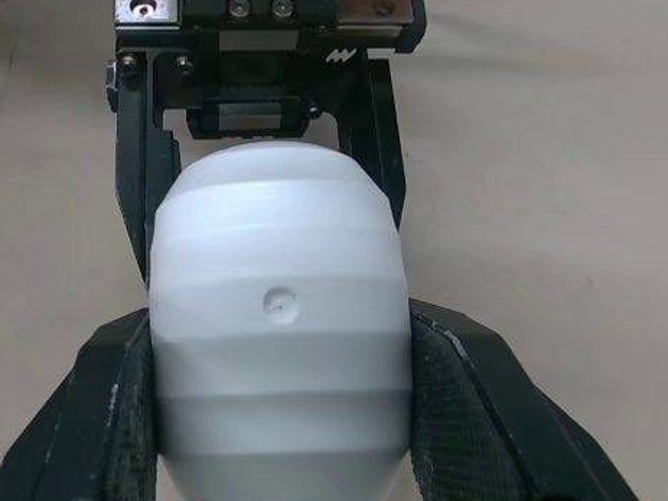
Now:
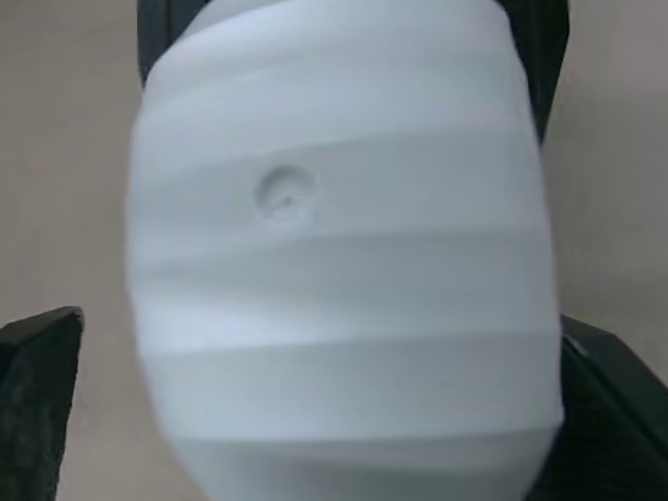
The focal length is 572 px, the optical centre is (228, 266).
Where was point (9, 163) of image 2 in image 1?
out of view
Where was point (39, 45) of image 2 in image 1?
out of view
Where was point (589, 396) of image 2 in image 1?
on the gripper
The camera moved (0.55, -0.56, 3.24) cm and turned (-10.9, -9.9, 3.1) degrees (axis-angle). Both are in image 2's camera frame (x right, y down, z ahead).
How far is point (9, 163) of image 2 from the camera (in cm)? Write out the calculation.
Match in image 1: out of view, so can't triangulate
Depth by eye ≈ 18.3 cm
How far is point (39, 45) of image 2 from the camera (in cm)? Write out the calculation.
Match in image 1: out of view, so can't triangulate
Depth by eye ≈ 18.9 cm
